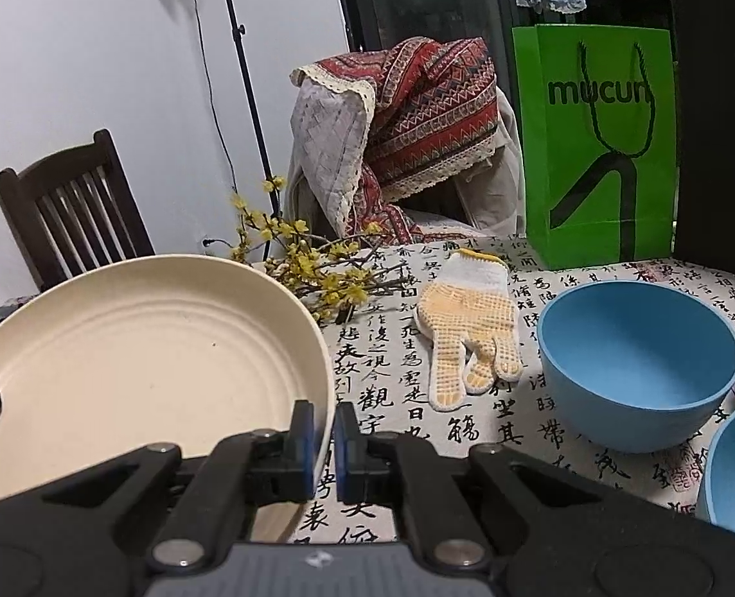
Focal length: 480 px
- depth from camera for the green paper bag at [596, 144]
- Approximately 17.7 in.
- depth from camera for the dotted work glove at [468, 337]
- Approximately 15.8 in.
- depth from camera for the cream plate at [126, 362]
- Approximately 7.6 in.
- depth from camera for the surface at [155, 27]
- Approximately 52.7 in.
